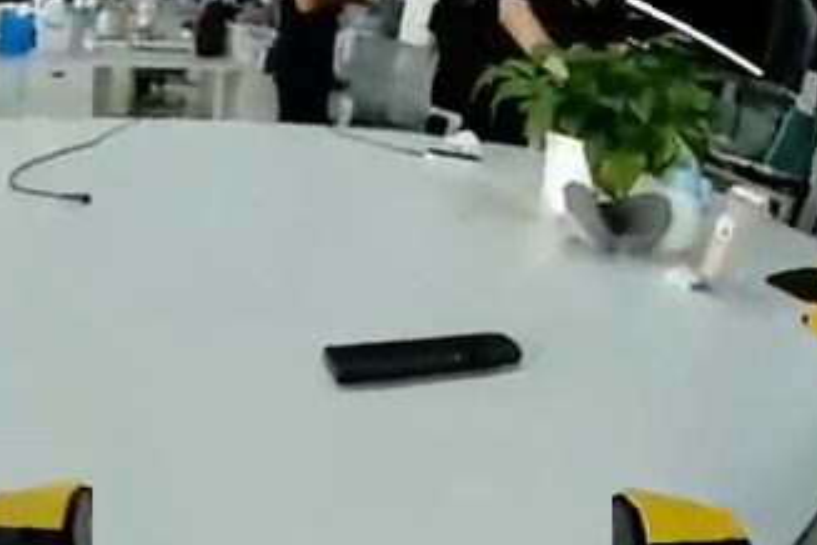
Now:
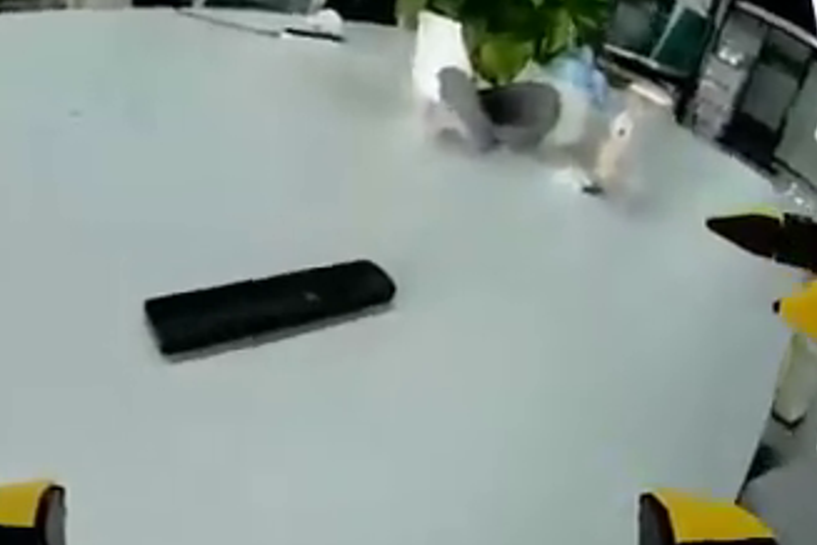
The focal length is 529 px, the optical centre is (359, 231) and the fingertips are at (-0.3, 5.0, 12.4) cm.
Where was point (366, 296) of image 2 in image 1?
[497, 357]
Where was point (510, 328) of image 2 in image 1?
[619, 389]
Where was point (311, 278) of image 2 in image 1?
[454, 343]
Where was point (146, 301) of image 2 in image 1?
[325, 347]
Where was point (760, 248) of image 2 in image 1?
[813, 297]
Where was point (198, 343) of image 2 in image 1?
[369, 378]
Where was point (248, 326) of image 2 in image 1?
[405, 370]
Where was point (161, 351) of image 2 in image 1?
[337, 382]
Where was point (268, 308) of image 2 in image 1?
[419, 361]
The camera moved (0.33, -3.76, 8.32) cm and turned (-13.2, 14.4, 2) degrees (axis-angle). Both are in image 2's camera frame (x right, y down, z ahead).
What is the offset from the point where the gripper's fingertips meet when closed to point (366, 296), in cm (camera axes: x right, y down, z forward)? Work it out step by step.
In image 1: (497, 357)
Lens distortion: too large to triangulate
Depth ≈ 32.1 cm
Right of the camera = (x - centre x) × depth / focal length = (366 - 359) × 32.1 / 529 = 0.4 cm
Down from the camera = (y - centre y) × depth / focal length = (296 - 231) × 32.1 / 529 = 3.9 cm
From the fingertips = (right, down, depth) - fingertips = (0.4, 3.9, 32.1) - (-0.3, 5.0, 12.4) = (0.7, -1.1, 19.7) cm
If I closed now, would that point be between the fingertips? no
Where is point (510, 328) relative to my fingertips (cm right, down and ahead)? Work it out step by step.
In image 1: (619, 389)
Lens distortion: too large to triangulate
Depth ≈ 34.5 cm
Right of the camera ≈ 10.3 cm
Down from the camera ≈ 6.6 cm
From the fingertips = (right, down, depth) - fingertips = (10.3, 6.6, 34.5) - (-0.3, 5.0, 12.4) = (10.6, 1.6, 22.1) cm
If I closed now, would that point be between the fingertips? no
